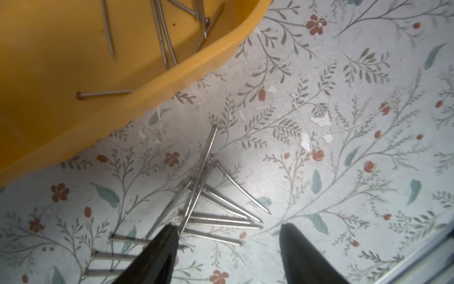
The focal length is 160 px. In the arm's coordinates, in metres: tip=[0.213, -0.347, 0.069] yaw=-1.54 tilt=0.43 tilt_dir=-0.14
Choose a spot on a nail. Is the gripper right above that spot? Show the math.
Nail: at (220, 167)
Where the gripper would land: (222, 195)
Gap right in the image: about -0.001 m
Gap up in the image: about 0.026 m
Image right, in the arm's axes = (cos(yaw), sin(yaw)) = (cos(-1.54), sin(-1.54)) = (0.031, -1.000)
Image up, in the arm's axes = (-sin(yaw), cos(yaw)) = (1.000, 0.031)
Move = gap right * image right + gap up * image up = -0.001 * (0.031, -1.000) + 0.026 * (1.000, 0.031) = (0.026, 0.002) m
Target = tip + move = (0.213, -0.347) + (0.026, 0.002) = (0.239, -0.345) m
Distance to move = sqrt(0.026^2 + 0.002^2) = 0.026 m
Lined up (within 0.02 m)? 0.026 >= 0.02, so no
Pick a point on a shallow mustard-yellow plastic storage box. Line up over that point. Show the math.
Shallow mustard-yellow plastic storage box: at (55, 59)
Where the gripper would land: (222, 195)
Gap right in the image: about -0.137 m
Gap up in the image: about 0.113 m
Image right, in the arm's axes = (cos(yaw), sin(yaw)) = (cos(-1.54), sin(-1.54)) = (0.031, -1.000)
Image up, in the arm's axes = (-sin(yaw), cos(yaw)) = (1.000, 0.031)
Move = gap right * image right + gap up * image up = -0.137 * (0.031, -1.000) + 0.113 * (1.000, 0.031) = (0.109, 0.141) m
Target = tip + move = (0.213, -0.347) + (0.109, 0.141) = (0.322, -0.206) m
Distance to move = sqrt(0.109^2 + 0.141^2) = 0.178 m
Lined up before moving (within 0.02 m)? 0.178 >= 0.02, so no
